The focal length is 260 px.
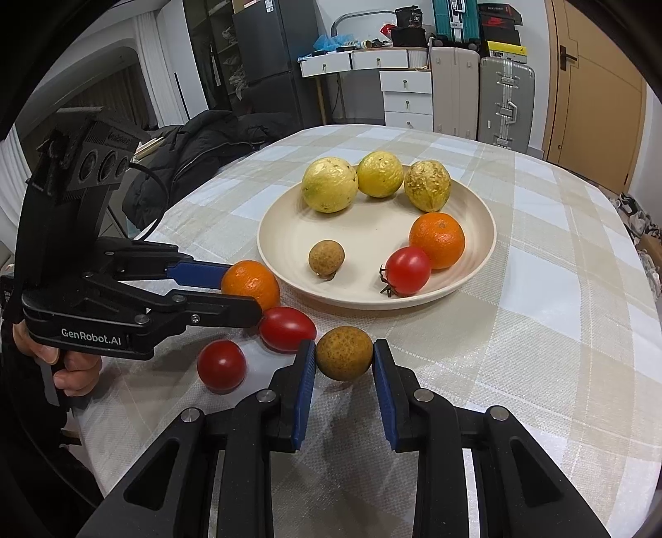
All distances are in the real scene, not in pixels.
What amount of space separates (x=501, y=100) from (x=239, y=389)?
182.0cm

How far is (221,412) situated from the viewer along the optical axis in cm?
7.2

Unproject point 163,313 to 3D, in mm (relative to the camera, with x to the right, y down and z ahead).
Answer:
(-86, 13, 100)

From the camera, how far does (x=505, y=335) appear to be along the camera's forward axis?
0.448ft

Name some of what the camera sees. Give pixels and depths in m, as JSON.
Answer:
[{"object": "dark coat", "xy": [199, 157], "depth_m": 0.573}, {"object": "loose orange", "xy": [250, 284], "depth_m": 0.145}, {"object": "cream plate", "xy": [290, 232], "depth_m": 0.223}]

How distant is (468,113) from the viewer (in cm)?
123.4

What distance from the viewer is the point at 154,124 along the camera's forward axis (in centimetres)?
211.8

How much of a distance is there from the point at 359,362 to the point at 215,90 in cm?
300.7

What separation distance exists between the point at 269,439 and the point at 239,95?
8.929ft

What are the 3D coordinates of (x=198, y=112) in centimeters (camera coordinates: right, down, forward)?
(-169.1, -204.9, 210.0)

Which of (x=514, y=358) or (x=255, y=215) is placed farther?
(x=255, y=215)

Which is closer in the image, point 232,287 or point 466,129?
point 232,287

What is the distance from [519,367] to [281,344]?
143 mm

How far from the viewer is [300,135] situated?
0.510 meters

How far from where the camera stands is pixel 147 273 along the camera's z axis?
137 mm

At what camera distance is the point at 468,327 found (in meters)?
0.146

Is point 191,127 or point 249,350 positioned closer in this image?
point 249,350

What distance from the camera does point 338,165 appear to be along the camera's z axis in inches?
8.18
